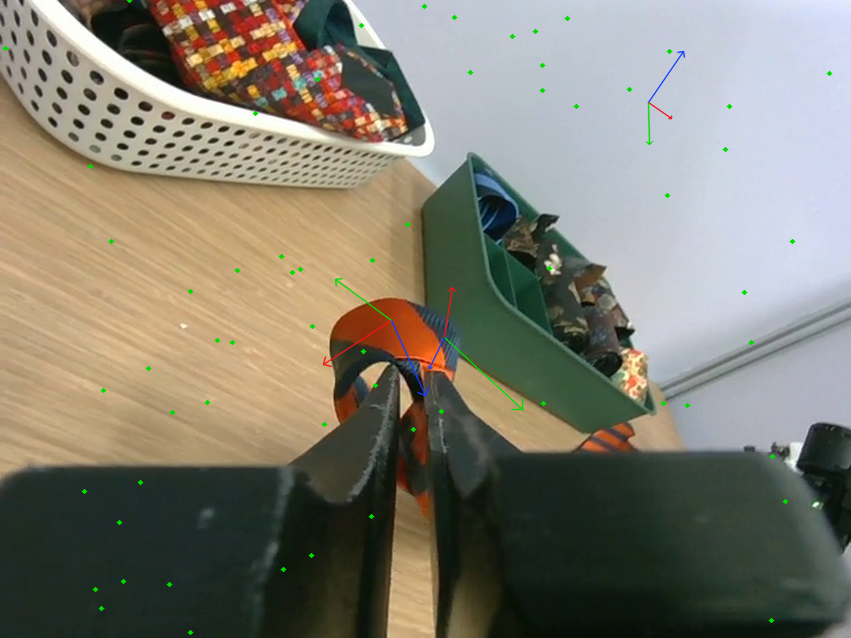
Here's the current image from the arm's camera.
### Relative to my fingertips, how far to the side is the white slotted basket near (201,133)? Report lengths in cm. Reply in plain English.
I'd say 12.6 cm to the left.

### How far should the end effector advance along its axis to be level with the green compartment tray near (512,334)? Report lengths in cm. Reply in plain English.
Still 20.8 cm.

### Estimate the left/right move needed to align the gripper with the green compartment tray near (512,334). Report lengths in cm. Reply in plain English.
Should be 8.2 cm to the right.

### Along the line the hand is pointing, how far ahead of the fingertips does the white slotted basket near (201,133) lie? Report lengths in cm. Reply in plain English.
19.7 cm in the pointing direction.

